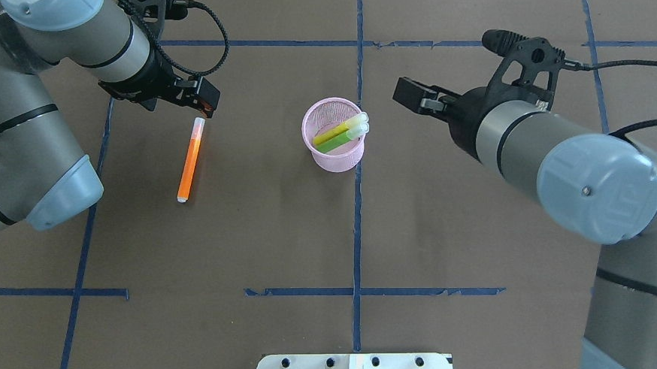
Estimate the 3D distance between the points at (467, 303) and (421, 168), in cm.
20.6
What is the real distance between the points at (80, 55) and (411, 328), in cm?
54.7
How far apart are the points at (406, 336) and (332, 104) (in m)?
0.346
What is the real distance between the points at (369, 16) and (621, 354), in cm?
64.4
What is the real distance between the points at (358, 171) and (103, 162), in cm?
39.8
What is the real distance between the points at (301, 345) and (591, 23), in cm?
70.2
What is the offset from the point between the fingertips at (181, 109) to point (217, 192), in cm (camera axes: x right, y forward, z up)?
4.7, 2.4, -12.7
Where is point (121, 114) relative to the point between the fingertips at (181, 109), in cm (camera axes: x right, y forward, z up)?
-12.2, 6.8, -0.9
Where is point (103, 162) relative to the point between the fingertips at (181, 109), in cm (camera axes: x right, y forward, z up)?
-13.5, 3.8, -8.3
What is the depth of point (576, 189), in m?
0.366
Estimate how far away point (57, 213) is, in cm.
51.5
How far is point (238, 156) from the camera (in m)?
0.826
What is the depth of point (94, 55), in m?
0.549
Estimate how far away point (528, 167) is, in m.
0.413
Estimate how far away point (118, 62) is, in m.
0.577
